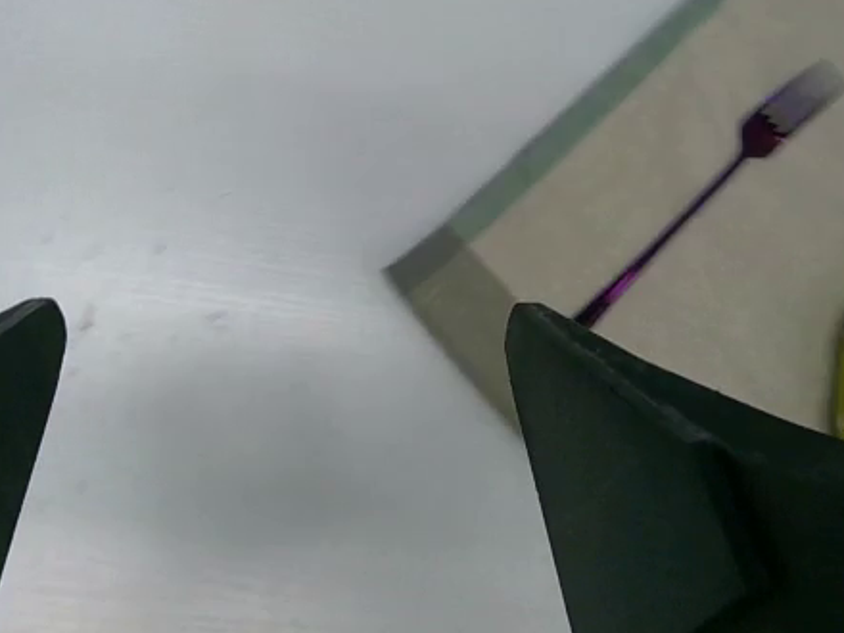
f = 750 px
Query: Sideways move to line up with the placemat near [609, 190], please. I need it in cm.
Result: Right by 15.0 cm.
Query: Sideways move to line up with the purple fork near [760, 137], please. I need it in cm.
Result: Right by 23.5 cm.
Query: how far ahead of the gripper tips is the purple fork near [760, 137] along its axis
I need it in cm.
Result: Roughly 19.9 cm.
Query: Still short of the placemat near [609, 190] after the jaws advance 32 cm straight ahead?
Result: Nope.
